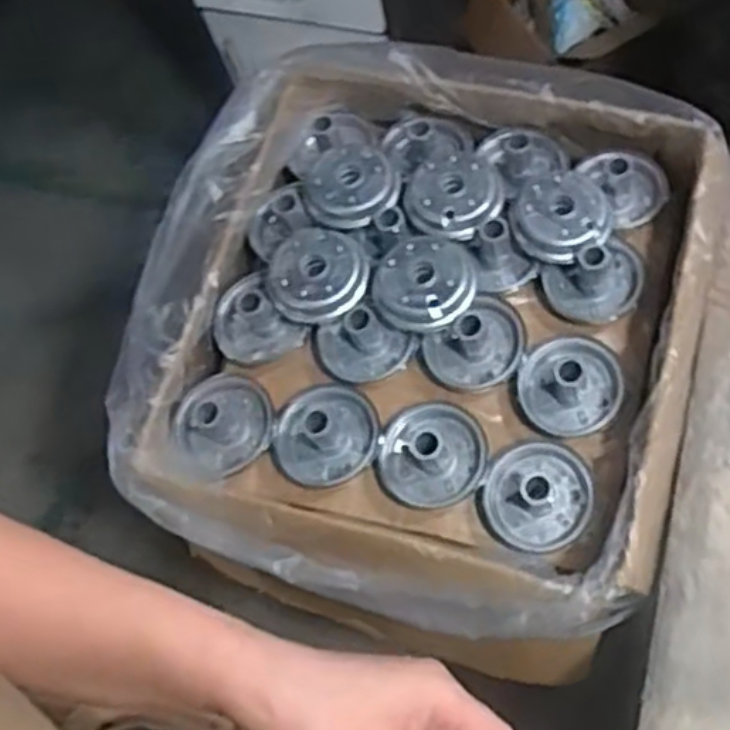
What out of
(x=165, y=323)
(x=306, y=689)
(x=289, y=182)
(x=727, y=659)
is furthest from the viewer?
(x=289, y=182)

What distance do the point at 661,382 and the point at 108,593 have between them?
47.1 cm

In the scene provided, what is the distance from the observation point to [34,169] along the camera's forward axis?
6.300 ft

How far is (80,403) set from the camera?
6.224 feet

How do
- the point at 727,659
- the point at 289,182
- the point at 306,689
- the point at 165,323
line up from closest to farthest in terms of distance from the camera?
the point at 306,689 → the point at 727,659 → the point at 165,323 → the point at 289,182

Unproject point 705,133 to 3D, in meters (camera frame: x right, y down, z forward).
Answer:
(0.305, -0.207, 0.787)

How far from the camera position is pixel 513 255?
84.0 centimetres

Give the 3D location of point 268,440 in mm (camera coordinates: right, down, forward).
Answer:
(-82, 66, 838)

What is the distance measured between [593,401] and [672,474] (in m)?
0.12

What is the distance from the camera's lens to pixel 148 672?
37.5cm

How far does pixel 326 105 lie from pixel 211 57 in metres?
1.12

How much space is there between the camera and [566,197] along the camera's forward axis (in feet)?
2.70

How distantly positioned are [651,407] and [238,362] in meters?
0.38

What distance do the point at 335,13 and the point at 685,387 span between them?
2.802 feet

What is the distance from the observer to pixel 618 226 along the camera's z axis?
851 millimetres

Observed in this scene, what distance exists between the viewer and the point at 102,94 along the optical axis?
2.02 metres

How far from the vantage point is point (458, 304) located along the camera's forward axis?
81.2 centimetres

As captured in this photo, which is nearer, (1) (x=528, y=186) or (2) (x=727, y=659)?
(2) (x=727, y=659)

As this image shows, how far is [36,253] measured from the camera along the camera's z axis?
6.257ft

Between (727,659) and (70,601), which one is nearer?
(70,601)

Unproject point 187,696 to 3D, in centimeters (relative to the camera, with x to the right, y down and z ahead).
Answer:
(-6.7, 12.8, 37.4)

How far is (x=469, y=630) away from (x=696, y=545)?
0.622 ft
